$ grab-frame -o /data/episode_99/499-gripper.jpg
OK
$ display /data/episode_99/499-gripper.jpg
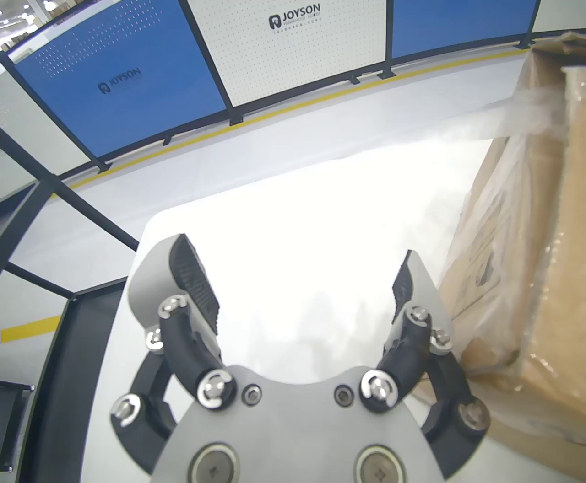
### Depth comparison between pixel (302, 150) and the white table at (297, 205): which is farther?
Pixel (302, 150)

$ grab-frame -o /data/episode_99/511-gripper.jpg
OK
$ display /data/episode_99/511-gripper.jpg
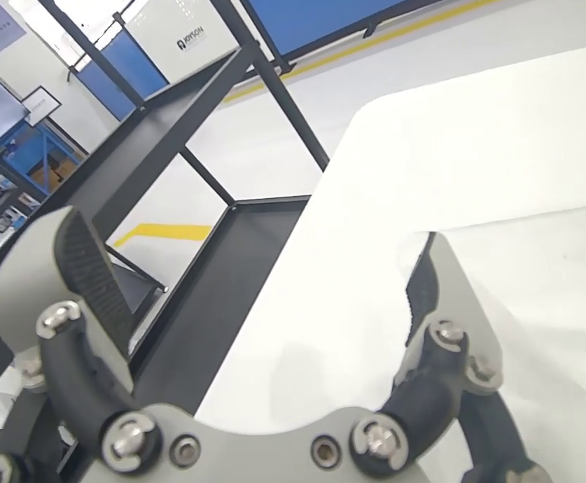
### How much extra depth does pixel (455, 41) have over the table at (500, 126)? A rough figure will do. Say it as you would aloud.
One hundred thirty-one centimetres

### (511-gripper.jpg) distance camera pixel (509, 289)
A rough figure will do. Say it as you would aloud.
Nineteen centimetres

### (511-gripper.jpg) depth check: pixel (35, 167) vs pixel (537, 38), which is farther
Pixel (35, 167)

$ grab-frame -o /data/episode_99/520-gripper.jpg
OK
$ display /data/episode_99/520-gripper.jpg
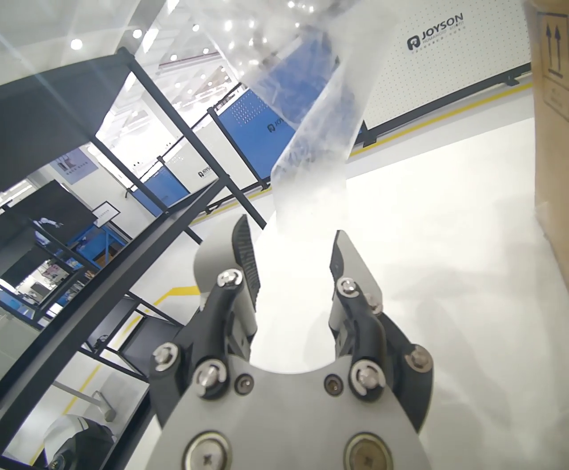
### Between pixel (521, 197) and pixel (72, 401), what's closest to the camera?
Pixel (521, 197)

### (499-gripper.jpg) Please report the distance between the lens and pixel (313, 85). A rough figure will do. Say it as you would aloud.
One hundred ninety centimetres

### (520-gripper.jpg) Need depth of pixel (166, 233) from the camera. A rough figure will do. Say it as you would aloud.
Forty-four centimetres

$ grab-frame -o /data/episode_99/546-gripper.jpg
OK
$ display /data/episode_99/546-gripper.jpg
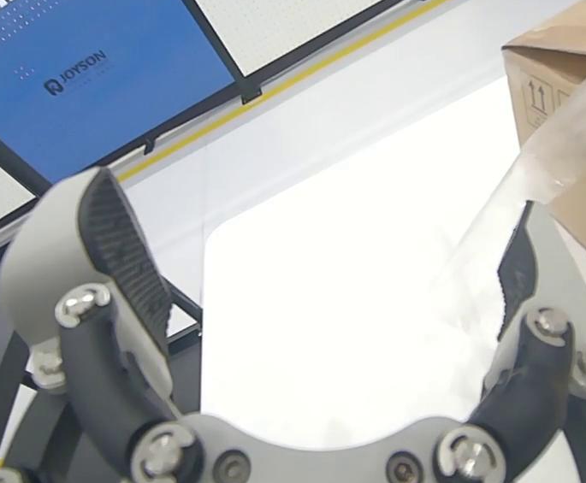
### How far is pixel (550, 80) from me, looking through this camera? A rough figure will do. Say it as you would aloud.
Twenty-three centimetres

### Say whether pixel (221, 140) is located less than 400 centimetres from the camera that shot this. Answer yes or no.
Yes

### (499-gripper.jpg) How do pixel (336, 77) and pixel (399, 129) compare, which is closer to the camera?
Pixel (399, 129)

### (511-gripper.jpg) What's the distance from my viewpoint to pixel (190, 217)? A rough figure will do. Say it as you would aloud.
One hundred eighty-one centimetres

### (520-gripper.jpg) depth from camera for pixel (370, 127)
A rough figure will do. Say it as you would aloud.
Two hundred centimetres

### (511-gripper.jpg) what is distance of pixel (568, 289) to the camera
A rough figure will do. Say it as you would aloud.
Eighteen centimetres

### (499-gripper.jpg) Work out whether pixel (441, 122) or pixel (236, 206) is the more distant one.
Pixel (441, 122)

